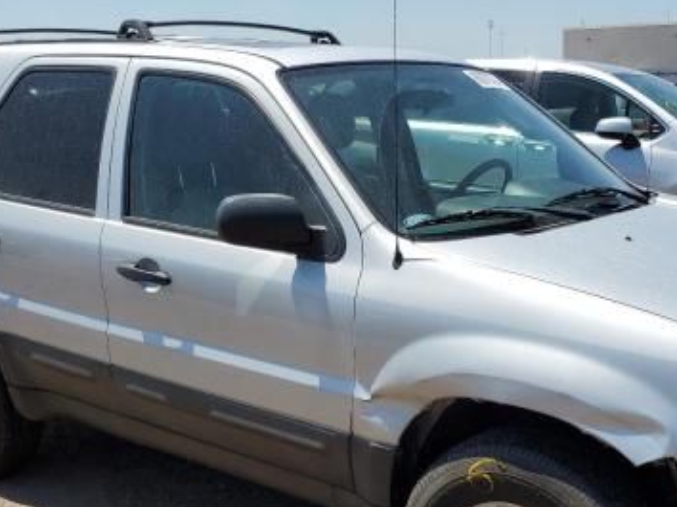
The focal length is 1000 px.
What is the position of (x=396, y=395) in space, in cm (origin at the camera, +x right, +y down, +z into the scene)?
(17, 41, 290)

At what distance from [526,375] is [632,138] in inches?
207

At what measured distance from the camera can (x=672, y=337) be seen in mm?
2434

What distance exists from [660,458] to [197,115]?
6.63 feet

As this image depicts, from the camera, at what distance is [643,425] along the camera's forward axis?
7.87ft

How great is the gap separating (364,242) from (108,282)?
1.16 metres

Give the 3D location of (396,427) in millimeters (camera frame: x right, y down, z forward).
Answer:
(172, 514, 2935)

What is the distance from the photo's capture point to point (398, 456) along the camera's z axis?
299cm

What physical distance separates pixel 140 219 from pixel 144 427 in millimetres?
801

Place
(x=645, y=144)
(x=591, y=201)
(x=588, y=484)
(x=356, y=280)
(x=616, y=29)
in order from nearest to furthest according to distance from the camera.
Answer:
(x=588, y=484) → (x=356, y=280) → (x=591, y=201) → (x=645, y=144) → (x=616, y=29)

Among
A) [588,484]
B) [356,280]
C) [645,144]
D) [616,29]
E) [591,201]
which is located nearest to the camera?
[588,484]

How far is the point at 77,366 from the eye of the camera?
3965 millimetres

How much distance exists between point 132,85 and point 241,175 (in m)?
0.68

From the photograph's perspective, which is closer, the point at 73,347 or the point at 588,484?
the point at 588,484

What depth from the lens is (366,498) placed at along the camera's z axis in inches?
122

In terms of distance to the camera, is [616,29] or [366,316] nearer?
[366,316]

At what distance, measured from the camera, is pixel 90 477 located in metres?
4.80

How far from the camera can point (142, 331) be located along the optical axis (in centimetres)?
364

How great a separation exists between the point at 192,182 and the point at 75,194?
0.62m

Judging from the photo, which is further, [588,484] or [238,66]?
[238,66]

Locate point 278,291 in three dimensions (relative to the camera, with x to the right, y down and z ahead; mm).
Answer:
(-187, 121, 3163)

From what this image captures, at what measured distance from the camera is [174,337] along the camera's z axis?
11.6 feet

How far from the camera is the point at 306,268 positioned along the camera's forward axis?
10.2 ft
